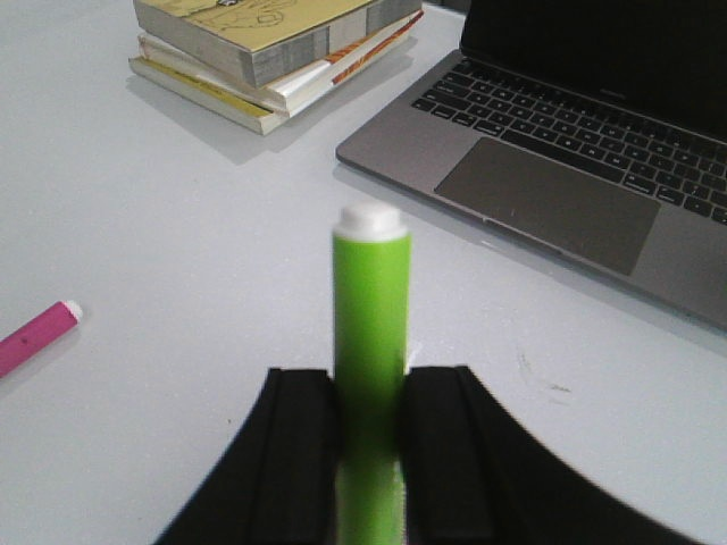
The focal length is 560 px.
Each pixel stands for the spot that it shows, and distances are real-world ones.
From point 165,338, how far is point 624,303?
0.882ft

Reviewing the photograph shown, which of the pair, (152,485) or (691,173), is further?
(691,173)

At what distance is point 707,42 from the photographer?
0.43 m

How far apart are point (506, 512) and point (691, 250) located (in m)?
0.35

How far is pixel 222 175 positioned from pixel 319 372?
12.60 inches

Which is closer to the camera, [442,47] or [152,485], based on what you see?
[152,485]

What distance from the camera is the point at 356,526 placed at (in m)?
0.12

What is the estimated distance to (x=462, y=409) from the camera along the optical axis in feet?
0.33

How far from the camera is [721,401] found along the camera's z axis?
0.977 ft

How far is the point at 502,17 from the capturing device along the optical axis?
0.50 metres

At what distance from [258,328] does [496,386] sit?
5.27 inches

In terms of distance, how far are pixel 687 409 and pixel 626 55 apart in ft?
0.99

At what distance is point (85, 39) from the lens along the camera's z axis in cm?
53.1

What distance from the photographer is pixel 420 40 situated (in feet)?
1.85

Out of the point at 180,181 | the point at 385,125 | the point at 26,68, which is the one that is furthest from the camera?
the point at 26,68

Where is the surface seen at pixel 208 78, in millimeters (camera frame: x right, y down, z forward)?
(-121, -144, 448)

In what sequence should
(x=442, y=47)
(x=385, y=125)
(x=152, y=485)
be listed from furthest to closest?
(x=442, y=47) → (x=385, y=125) → (x=152, y=485)

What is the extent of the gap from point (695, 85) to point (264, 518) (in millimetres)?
496

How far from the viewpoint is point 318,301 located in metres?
0.33

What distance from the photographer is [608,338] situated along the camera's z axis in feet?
1.06

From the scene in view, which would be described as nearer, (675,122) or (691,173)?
(691,173)

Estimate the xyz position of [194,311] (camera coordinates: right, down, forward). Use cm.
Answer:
(-9.4, 3.0, 32.1)

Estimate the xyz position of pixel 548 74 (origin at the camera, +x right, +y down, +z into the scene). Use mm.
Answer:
(168, -165, 503)
